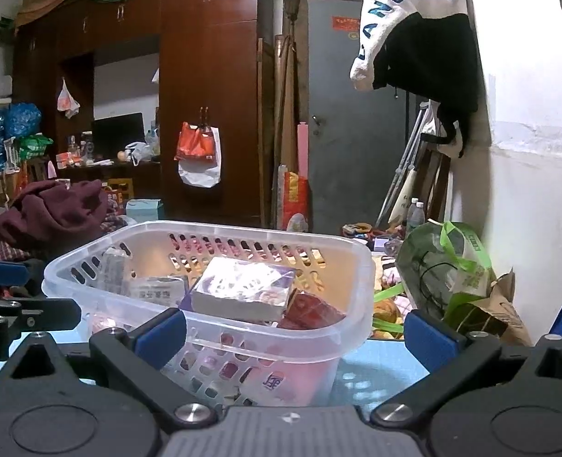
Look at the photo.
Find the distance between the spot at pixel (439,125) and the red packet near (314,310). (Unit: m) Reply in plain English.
My estimate is 1.14 m.
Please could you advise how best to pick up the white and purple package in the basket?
Grip it gently by opposite sides and lift straight up.
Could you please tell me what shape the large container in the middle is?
Rectangular with rounded corners
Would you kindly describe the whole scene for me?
A pale plastic basket with holes in its sides sits on a light blue surface, holding a few packaged items. Behind it is a cluttered room with dark wooden cupboards, a grey door, hanging bags and clothes, and assorted plastic bags. Parts of a gripper with blue pads are visible along the bottom of the view.
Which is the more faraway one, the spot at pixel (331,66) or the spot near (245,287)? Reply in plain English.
The more distant is the spot at pixel (331,66).
